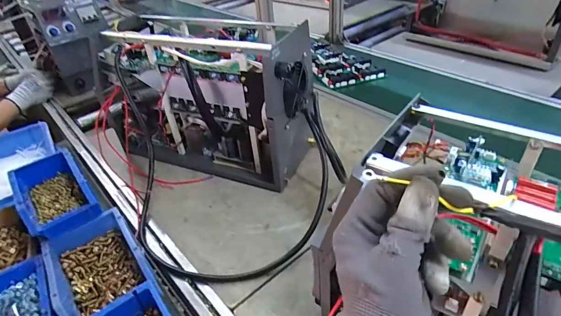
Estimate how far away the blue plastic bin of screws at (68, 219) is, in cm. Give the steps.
Edge pixels: (35, 161), (69, 230)
Real size ≈ 13.2 cm
Size in the image = √((69 − 35)² + (230 − 161)²) = 77 px
Focal length ≈ 360 px
Distance from the camera = focal length × real size ÷ size in the image = 360 × 13.2 ÷ 77 = 61.7 cm
